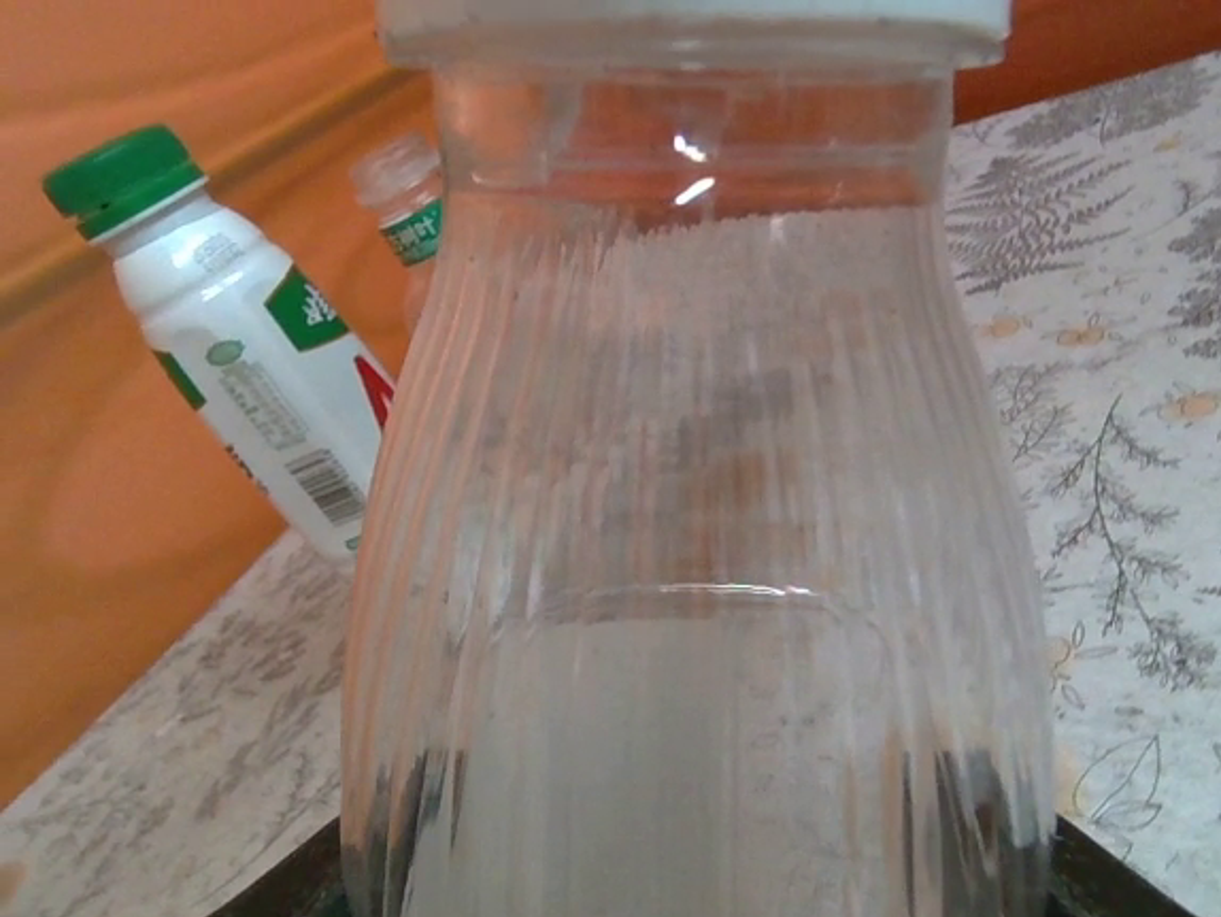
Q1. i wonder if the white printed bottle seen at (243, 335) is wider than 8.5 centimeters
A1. No.

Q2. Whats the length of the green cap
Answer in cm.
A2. About 3.9 centimeters.

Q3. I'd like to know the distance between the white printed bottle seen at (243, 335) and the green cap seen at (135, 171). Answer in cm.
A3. About 5.3 centimeters.

